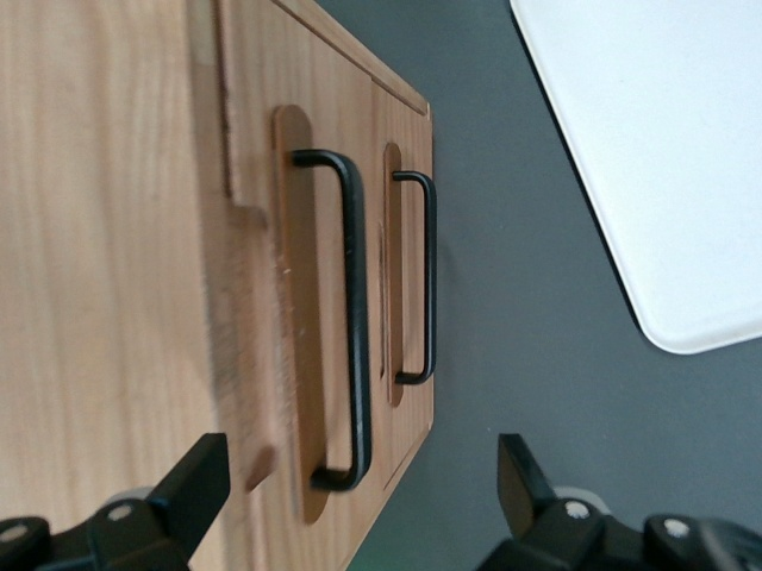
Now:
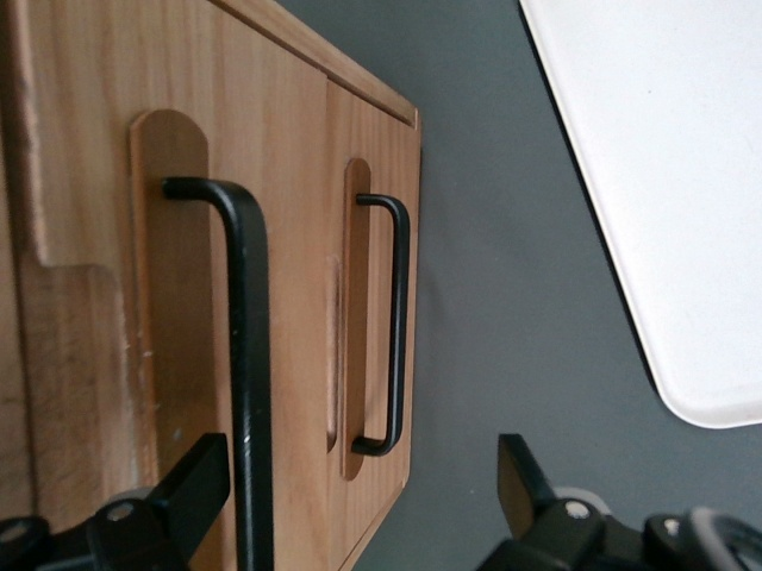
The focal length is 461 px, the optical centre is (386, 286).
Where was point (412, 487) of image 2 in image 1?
[436, 430]
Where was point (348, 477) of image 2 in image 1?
[393, 404]
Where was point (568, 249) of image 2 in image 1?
[561, 214]
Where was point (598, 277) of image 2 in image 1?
[587, 237]
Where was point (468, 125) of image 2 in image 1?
[472, 114]
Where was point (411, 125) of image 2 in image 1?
[425, 116]
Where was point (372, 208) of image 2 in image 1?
[402, 183]
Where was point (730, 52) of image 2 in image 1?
[684, 46]
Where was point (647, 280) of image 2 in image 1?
[627, 236]
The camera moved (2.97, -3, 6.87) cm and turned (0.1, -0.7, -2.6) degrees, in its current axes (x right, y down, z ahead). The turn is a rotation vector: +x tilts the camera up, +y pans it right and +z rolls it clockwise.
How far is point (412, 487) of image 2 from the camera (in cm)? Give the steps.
Match in image 1: (436, 430)
Lens distortion: small
Without the rotation = (436, 430) rotated by (-0.1, 0.7, 2.6) degrees = (435, 433)
Parallax in y = 433 - 487 = -54 px
Pixels from centre = 433 - 286 = 147 px
Depth = (focal length * move down - pixels from centre * move ahead) / parallax = (461 * (-3) - 147 * 6.87) / (-54) = (-1383 - 1009.89) / (-54) = -2392.89 / (-54) = 44.3 cm
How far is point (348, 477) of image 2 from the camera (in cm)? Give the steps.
Match in image 1: (393, 404)
Lens distortion: small
Without the rotation = (393, 404) rotated by (-0.1, 0.7, 2.6) degrees = (393, 405)
Parallax in y = 405 - 477 = -72 px
Pixels from centre = 405 - 286 = 119 px
Depth = (focal length * move down - pixels from centre * move ahead) / parallax = (461 * (-3) - 119 * 6.87) / (-72) = (-1383 - 817.53) / (-72) = -2200.53 / (-72) = 30.6 cm
